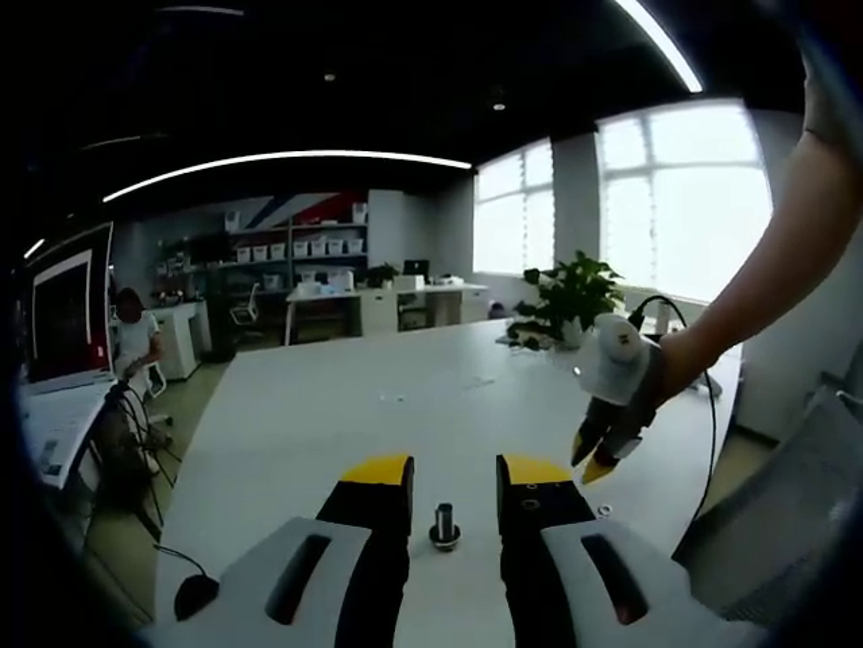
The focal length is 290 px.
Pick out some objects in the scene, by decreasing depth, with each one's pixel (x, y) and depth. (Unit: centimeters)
1. white storage bin: [318, 247], 547.7 cm
2. white storage bin: [300, 249], 530.9 cm
3. white storage bin: [273, 282], 520.6 cm
4. white storage bin: [277, 251], 512.5 cm
5. computer monitor: [420, 266], 420.7 cm
6. white office chair: [246, 315], 411.4 cm
7. white desk: [452, 311], 397.9 cm
8. green potted plant: [375, 277], 377.4 cm
9. green potted plant: [571, 296], 97.9 cm
10. white desk: [279, 428], 47.8 cm

